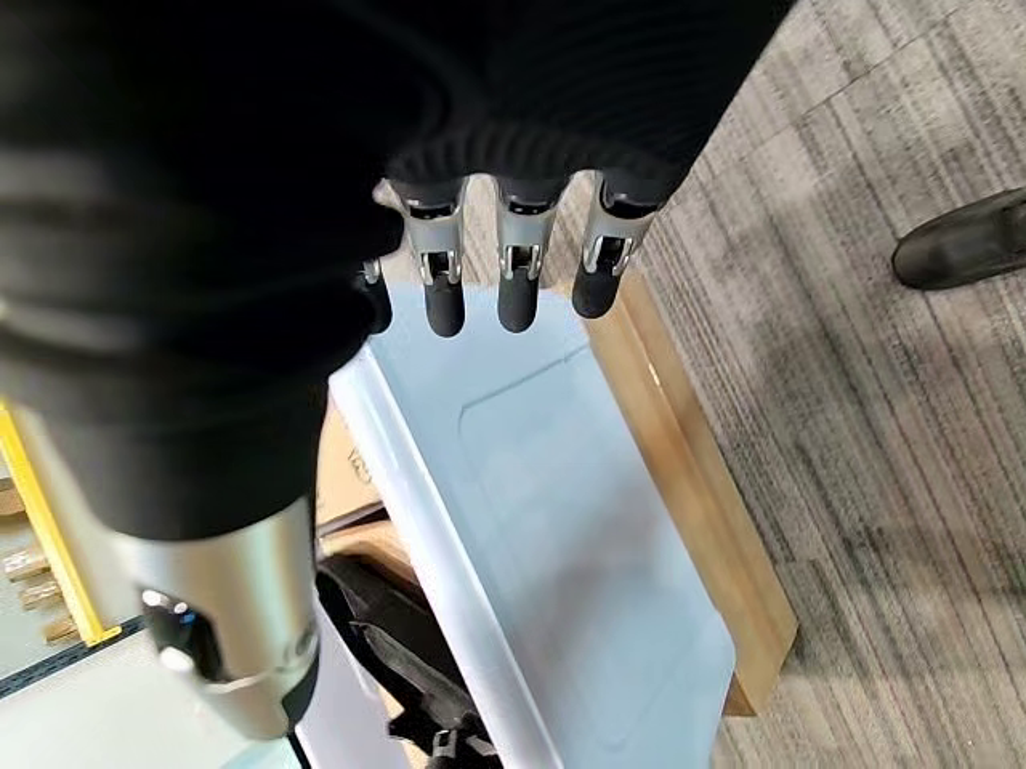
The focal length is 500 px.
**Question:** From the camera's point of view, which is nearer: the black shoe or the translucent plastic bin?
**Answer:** The translucent plastic bin.

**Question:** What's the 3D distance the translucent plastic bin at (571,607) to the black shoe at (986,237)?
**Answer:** Approximately 0.448 m.

